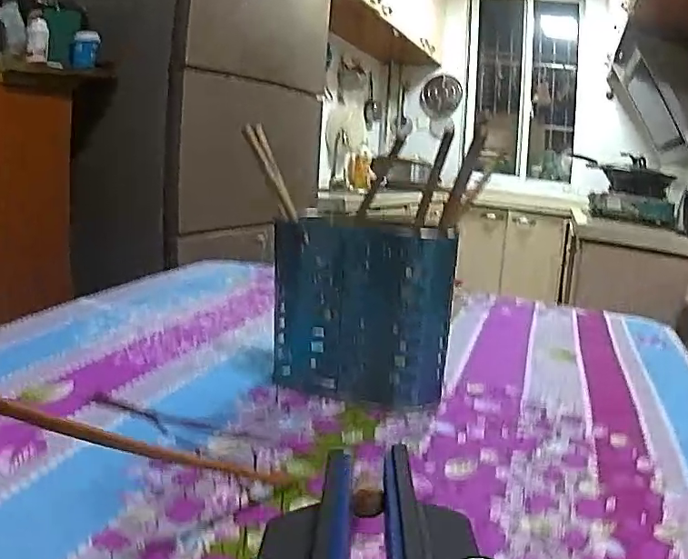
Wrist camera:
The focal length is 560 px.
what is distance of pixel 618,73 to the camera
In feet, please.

The distance from the camera to pixel 618,73 is 8.6 feet.

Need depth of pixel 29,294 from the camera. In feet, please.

The camera is separated from pixel 29,294 by 3.4 feet.

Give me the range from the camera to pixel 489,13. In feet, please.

The distance from the camera to pixel 489,13 is 11.4 feet.

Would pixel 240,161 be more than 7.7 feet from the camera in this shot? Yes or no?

no

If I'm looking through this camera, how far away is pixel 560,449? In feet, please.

From the viewpoint of this photo, pixel 560,449 is 1.2 feet away.

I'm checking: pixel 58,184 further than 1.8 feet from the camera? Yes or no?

yes

